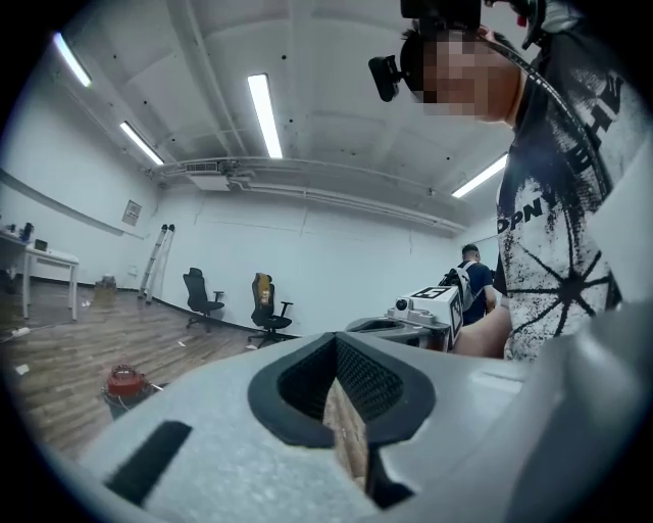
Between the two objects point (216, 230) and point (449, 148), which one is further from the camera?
point (216, 230)

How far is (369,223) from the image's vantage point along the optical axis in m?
3.318

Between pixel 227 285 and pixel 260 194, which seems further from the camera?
pixel 260 194

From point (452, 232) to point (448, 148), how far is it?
88.67 inches

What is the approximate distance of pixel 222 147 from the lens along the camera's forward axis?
7.784 ft

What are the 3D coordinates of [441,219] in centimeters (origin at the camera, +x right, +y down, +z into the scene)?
(237.1, -85.7, 290.2)

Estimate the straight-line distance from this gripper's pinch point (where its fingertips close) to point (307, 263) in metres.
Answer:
2.937

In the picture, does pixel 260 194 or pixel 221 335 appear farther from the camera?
pixel 260 194

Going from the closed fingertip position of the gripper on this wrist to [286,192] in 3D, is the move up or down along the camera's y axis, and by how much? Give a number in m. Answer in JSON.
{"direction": "up", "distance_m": 1.324}

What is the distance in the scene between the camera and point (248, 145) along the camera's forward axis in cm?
244.7

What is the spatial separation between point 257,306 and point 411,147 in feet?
13.004

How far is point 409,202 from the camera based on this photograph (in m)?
3.286

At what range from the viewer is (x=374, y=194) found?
127.02 inches

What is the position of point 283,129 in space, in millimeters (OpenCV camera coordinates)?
(-902, -2372, 2267)

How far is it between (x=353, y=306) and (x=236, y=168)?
145.13 inches

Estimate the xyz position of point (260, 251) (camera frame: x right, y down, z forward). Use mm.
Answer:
(-1444, -134, 2939)

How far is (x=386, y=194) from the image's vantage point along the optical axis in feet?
10.675

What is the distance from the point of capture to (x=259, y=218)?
305.7 cm

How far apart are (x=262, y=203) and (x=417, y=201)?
358.8 centimetres

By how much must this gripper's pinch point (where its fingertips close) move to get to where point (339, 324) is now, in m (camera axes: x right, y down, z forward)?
(0.126, 1.230, 2.750)

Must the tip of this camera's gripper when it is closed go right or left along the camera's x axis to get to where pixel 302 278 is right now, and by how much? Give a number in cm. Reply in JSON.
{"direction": "left", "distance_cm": 58.6}

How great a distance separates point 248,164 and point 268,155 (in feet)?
1.496

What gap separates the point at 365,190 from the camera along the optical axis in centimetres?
322.1

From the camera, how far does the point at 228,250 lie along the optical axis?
2861 mm

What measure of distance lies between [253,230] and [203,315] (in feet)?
6.940
